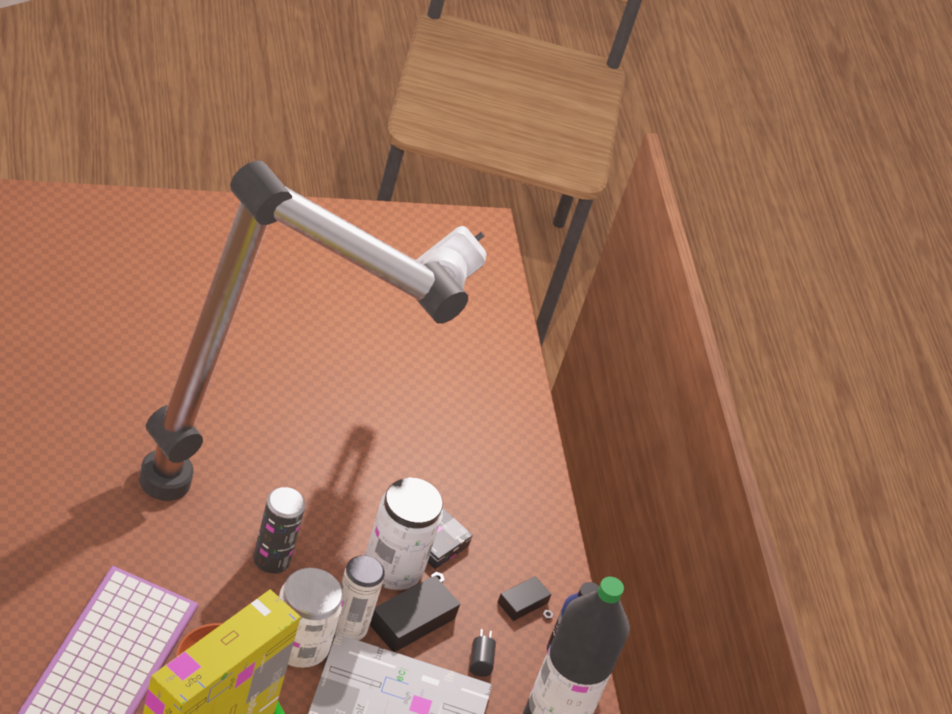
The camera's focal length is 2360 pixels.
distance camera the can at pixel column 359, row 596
316 centimeters
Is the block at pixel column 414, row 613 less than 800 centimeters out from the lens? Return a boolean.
true
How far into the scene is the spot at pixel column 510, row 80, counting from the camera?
474 centimeters
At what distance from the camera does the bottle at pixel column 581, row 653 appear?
304 centimeters
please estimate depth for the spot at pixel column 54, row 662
310 centimeters
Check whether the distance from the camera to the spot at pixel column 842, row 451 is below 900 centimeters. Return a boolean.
true
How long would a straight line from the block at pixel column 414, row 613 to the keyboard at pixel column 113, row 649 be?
42 centimeters
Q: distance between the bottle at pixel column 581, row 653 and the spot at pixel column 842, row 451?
196 centimeters
